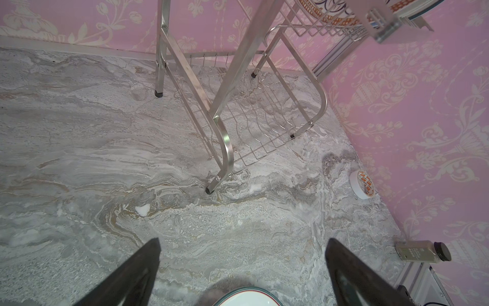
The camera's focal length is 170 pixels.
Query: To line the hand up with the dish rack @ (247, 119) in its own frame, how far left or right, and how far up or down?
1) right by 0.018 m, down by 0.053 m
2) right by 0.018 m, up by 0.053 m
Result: 1
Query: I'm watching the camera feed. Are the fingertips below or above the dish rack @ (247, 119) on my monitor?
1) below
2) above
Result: 1
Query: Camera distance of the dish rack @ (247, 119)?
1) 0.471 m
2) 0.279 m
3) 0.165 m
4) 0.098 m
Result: 1
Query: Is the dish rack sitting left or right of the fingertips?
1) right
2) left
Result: 1
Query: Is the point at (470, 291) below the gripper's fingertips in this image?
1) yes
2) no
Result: 1
